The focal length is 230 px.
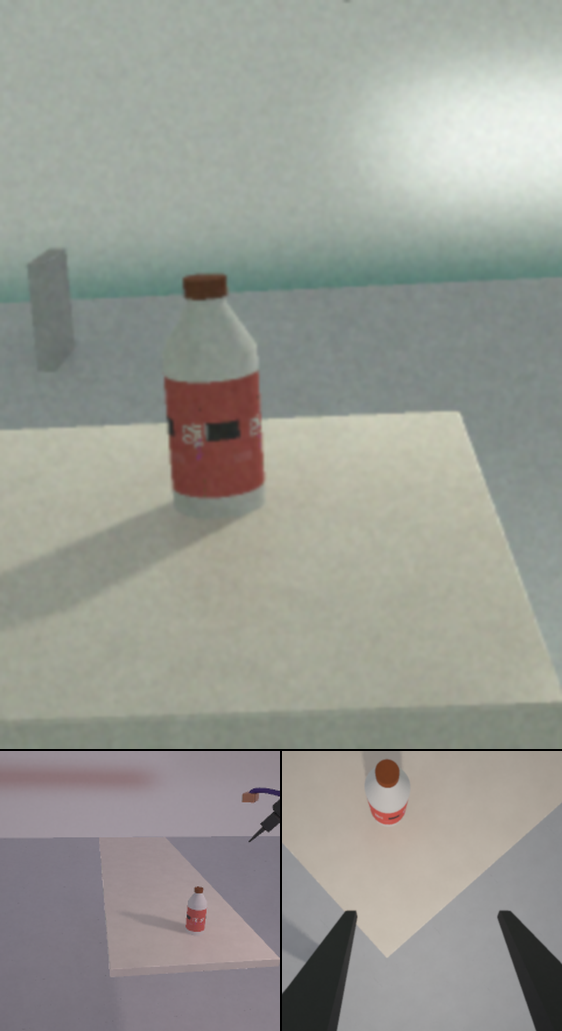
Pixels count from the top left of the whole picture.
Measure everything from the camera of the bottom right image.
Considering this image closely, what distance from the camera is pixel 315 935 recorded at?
3.507ft

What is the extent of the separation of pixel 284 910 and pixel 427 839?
896mm

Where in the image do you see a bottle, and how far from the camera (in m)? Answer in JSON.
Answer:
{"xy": [387, 792], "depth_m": 0.299}

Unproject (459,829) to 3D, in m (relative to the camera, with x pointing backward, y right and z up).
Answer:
(-0.457, 0.073, 0.121)

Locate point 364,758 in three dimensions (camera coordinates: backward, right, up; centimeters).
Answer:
(-42.2, -10.9, 24.9)

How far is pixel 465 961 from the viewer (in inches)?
46.47

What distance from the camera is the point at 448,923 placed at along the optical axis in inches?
45.46

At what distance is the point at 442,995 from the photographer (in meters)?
1.176

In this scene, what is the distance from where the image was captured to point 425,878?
454 millimetres

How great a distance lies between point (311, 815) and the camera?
41.6 centimetres

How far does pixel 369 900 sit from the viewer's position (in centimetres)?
44.2

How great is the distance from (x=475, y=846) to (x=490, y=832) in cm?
4.2

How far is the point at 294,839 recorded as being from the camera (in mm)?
415
